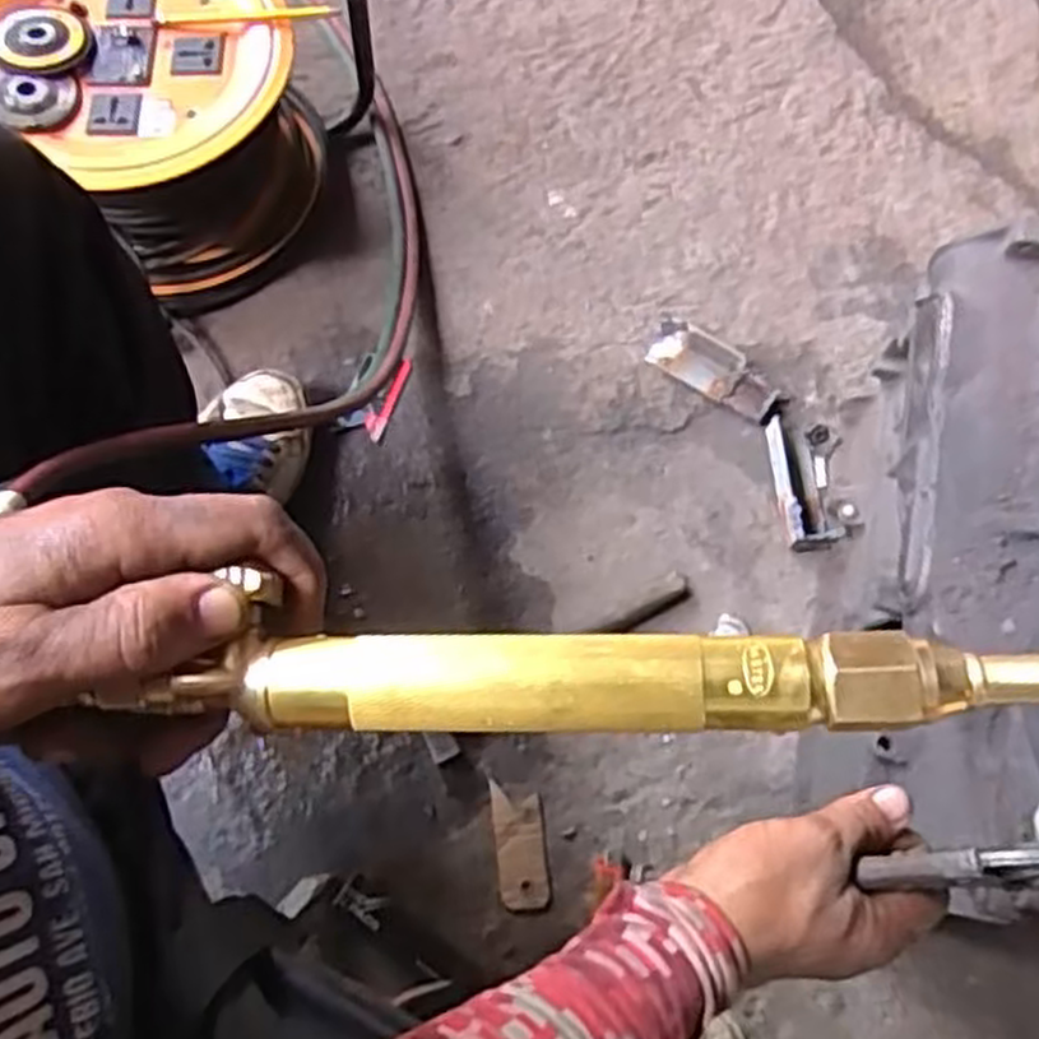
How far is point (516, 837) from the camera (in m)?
0.81
